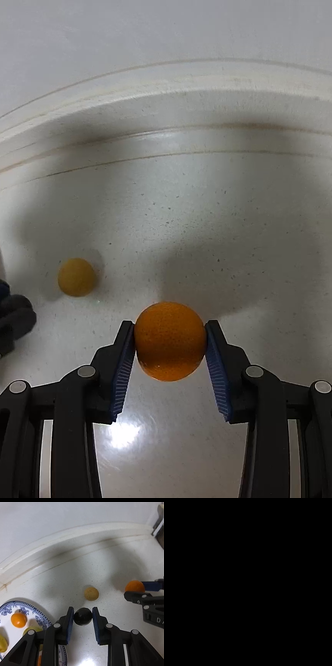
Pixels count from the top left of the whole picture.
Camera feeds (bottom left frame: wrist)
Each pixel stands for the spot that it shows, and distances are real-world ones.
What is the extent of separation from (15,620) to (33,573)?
0.121 meters

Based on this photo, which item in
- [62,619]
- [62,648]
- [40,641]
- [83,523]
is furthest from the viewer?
[83,523]

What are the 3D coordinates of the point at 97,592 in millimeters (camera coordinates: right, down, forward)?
(30, 16, 163)

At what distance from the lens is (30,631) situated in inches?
2.49

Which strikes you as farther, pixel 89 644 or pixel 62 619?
pixel 89 644

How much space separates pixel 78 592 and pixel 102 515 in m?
0.208

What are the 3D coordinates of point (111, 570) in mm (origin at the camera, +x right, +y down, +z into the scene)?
(74, -36, 209)

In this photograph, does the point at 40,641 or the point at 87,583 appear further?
the point at 87,583

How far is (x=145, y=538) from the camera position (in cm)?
29.8

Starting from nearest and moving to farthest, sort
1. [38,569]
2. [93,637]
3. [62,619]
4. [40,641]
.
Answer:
[40,641] → [62,619] → [93,637] → [38,569]

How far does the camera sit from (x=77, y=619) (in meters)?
0.114

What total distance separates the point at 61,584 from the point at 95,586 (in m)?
0.077

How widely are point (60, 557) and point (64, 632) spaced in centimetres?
18.7

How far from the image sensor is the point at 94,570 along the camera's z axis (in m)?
0.205

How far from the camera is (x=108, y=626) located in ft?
0.239

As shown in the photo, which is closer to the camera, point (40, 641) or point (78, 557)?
point (40, 641)

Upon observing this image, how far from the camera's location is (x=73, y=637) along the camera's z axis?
0.146m

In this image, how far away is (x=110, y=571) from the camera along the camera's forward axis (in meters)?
0.207

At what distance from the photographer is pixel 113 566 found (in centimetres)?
21.3

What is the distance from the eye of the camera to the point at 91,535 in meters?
0.206

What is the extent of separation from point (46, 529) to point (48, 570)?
97 mm

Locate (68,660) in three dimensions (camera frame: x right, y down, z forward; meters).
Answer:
(-0.029, 0.155, 0.125)

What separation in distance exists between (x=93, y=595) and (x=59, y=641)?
0.358 feet
